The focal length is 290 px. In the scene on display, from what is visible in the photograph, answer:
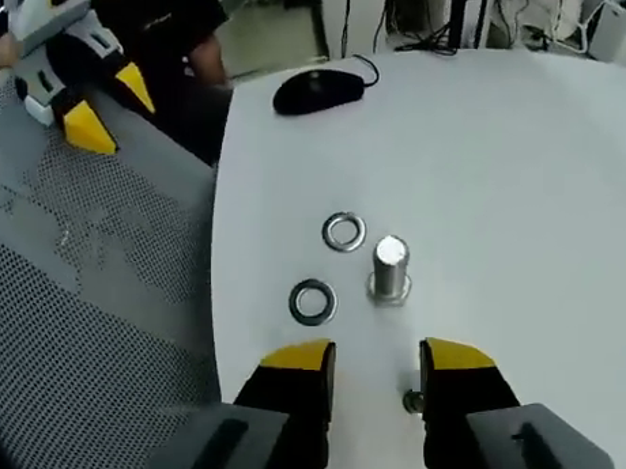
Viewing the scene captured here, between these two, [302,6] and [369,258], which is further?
[302,6]

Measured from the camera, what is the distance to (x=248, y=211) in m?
0.27

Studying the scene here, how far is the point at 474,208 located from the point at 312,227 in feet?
0.47

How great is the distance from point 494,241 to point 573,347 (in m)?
0.12

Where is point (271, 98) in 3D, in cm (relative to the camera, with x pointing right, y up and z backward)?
(-6.2, 18.2, -35.8)

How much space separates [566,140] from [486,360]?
328 mm

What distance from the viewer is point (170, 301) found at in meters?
0.23

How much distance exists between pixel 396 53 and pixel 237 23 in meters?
3.19

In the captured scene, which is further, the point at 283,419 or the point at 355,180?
the point at 355,180

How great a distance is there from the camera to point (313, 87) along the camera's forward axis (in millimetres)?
308

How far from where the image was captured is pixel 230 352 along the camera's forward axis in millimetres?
206

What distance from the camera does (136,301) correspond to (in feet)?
0.67

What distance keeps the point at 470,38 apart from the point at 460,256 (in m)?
2.01

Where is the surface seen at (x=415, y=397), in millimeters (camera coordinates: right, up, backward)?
(58, -102, -148)

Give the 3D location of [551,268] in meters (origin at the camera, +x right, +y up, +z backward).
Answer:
(0.194, -0.033, -0.176)

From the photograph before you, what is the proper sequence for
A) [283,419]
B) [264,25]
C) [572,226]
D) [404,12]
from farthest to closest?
[264,25] > [404,12] > [572,226] > [283,419]

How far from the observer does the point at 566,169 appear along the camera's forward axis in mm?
214

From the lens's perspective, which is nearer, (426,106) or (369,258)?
(369,258)

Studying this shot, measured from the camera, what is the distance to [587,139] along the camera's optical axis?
0.740 ft

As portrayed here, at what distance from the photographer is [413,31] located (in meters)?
1.76

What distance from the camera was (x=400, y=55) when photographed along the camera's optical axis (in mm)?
367

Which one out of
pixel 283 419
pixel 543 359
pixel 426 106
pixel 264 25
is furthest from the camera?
pixel 264 25

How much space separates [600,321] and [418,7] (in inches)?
93.42
